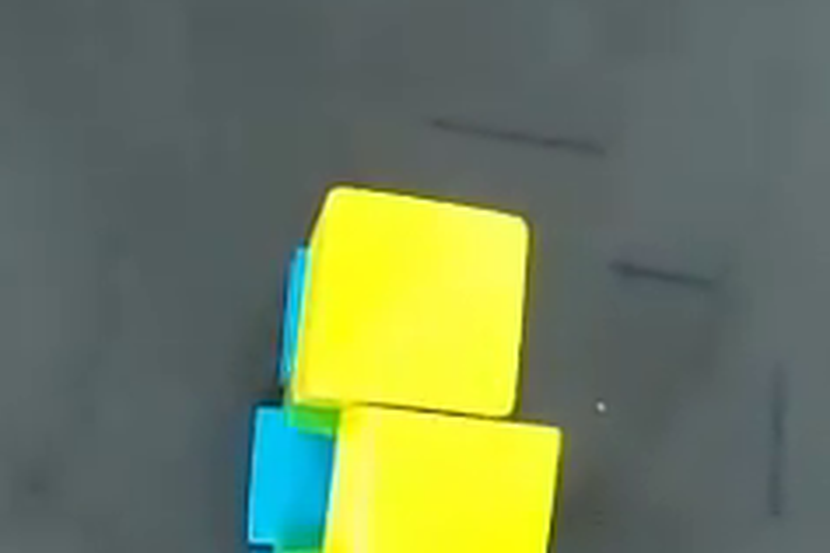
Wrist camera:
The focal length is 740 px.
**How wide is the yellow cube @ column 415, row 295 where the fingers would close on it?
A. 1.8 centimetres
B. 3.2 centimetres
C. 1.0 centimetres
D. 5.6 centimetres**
B

